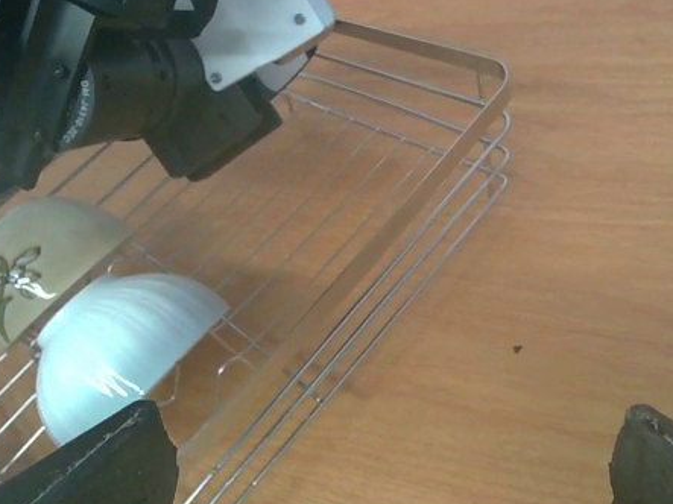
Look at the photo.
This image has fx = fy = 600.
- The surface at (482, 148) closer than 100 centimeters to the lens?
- Yes.
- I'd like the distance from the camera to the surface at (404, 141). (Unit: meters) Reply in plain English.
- In this image, the depth of the surface at (404, 141) is roughly 0.496 meters.
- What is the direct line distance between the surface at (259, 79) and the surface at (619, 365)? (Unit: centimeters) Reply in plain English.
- Measured in 3D, the distance from the surface at (259, 79) to the surface at (619, 365) is 26.1 centimeters.
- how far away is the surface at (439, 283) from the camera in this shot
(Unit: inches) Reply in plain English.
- The surface at (439, 283) lies at roughly 15.9 inches from the camera.
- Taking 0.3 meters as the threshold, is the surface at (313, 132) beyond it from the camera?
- Yes.
